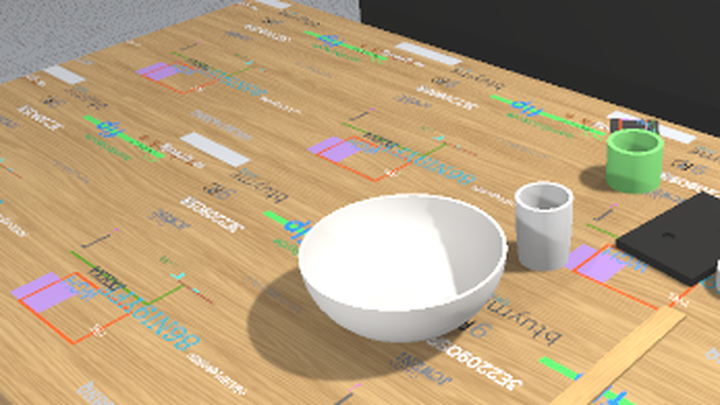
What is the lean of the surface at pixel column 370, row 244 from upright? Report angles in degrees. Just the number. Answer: 35
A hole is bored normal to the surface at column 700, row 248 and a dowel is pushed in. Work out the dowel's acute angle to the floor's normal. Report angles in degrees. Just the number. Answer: 0
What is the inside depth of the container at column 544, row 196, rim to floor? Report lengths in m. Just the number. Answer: 0.058
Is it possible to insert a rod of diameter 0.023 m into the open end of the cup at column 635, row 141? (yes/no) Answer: yes
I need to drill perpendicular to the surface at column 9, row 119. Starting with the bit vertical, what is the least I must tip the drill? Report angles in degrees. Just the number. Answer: 0
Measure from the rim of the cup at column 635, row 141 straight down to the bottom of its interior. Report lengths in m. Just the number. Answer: 0.039
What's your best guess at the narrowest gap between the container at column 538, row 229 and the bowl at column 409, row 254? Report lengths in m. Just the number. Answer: 0.032
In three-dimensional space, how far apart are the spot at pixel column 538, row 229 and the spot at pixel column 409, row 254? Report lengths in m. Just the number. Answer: 0.119
